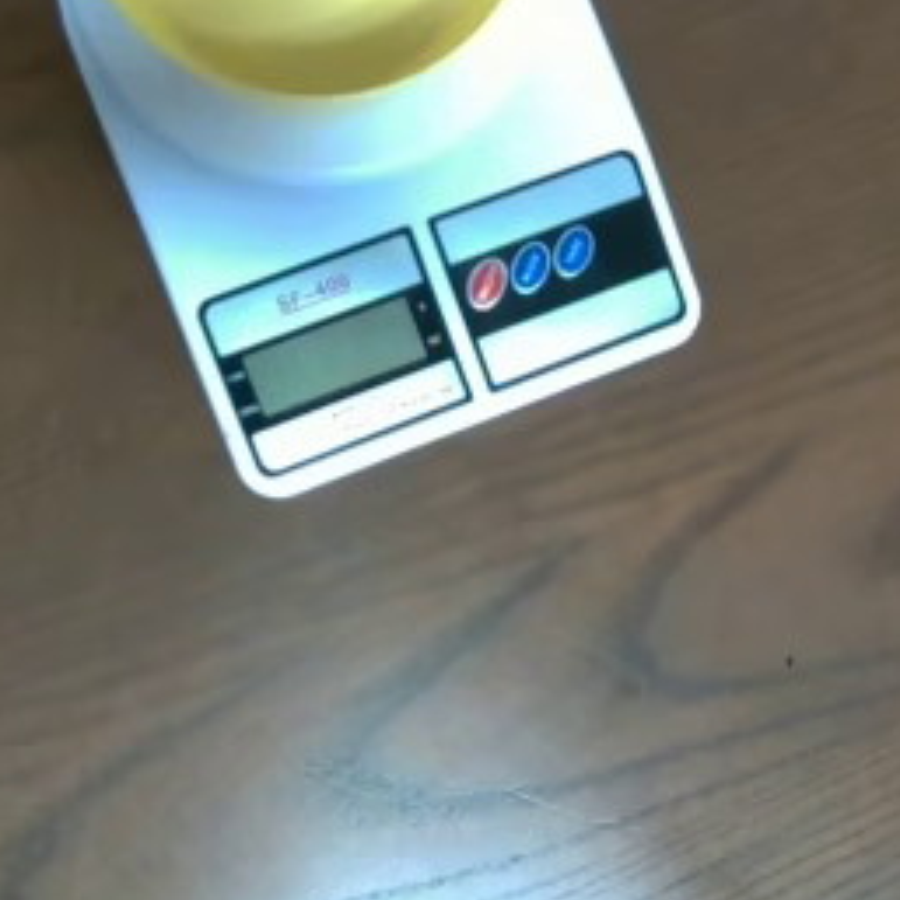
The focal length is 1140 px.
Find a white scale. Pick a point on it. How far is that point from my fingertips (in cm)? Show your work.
Where the fingertips would meet: at (414, 883), depth ≈ 9.5 cm
White scale: at (411, 236), depth ≈ 33.9 cm
Forward = object depth - fingertip depth = 33.9 - 9.5 = 24.4 cm
Right of the fingertips ≈ -0.3 cm
Down from the fingertips ≈ -10.6 cm
Straight-line distance = √(forward² + right² + down²) = √(24.4² + (-0.3)² + (-10.6)²) = 26.6 cm
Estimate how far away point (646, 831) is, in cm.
35.9
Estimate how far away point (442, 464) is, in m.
0.358
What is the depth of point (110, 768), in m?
0.343
